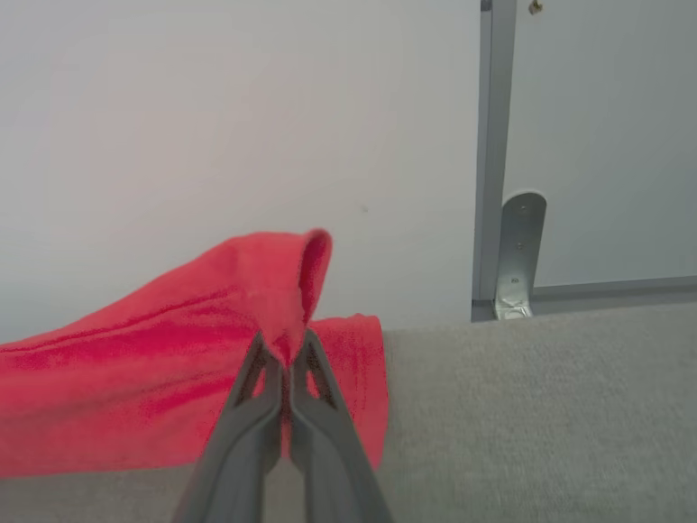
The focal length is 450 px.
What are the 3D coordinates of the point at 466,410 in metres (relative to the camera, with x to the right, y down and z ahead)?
(0.063, 0.080, 0.249)

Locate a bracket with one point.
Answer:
[515,253]

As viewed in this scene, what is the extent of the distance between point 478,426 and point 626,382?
82 millimetres

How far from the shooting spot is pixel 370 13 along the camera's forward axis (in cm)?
30.4

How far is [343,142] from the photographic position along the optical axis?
0.374 metres

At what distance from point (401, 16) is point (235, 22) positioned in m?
0.114

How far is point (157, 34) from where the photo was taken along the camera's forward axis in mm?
301

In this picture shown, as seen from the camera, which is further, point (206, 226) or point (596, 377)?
point (206, 226)

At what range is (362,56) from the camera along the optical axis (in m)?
0.324

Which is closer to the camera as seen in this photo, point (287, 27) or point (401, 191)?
point (287, 27)

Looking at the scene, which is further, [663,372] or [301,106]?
[301,106]

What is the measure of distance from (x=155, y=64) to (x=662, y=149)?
0.483 metres

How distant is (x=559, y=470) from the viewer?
222mm

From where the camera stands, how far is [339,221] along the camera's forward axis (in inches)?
17.22

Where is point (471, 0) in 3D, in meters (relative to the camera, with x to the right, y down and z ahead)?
(0.082, -0.175, 0.309)

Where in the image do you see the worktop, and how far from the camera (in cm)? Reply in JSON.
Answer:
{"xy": [606, 444], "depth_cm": 22.9}

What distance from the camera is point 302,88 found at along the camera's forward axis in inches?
13.29

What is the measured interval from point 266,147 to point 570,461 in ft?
0.980

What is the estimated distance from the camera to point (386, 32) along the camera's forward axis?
314 mm
